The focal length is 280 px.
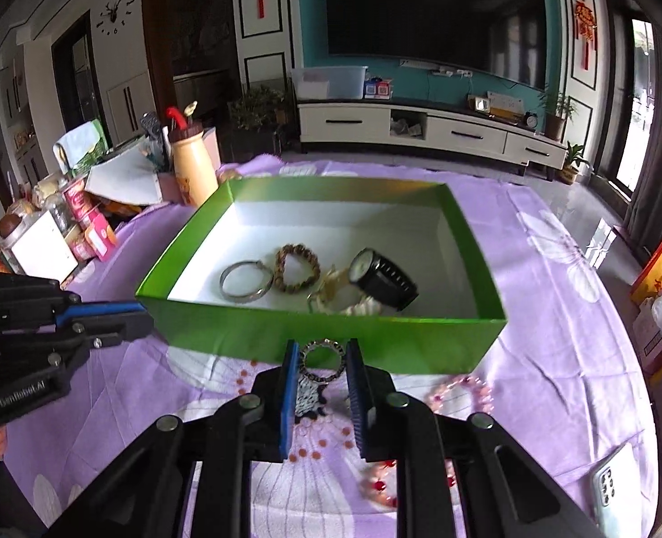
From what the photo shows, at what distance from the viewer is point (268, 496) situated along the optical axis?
0.137 m

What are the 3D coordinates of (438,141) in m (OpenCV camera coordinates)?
(0.730, -0.867, 1.643)

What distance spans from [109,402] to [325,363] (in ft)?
0.699

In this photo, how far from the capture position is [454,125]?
154.1cm

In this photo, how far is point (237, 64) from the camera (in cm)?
163.6

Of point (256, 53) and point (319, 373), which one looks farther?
point (256, 53)

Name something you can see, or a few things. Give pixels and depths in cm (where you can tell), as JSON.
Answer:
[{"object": "sparkly round brooch", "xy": [321, 354]}, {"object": "purple cloth", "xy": [555, 344], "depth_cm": 21.0}]

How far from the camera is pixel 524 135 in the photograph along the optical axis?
4.767 feet

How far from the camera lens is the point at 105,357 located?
0.211m

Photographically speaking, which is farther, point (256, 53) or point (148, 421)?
point (256, 53)

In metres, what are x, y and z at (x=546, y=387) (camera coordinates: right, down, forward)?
(0.197, 0.105, 0.178)

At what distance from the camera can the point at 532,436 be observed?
0.488 ft

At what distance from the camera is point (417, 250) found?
321mm

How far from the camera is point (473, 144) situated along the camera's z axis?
1.599 meters

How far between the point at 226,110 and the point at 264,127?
2.170 m

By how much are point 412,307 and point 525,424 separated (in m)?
0.155

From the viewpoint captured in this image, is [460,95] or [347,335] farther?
[460,95]

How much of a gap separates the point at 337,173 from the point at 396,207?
0.216 metres
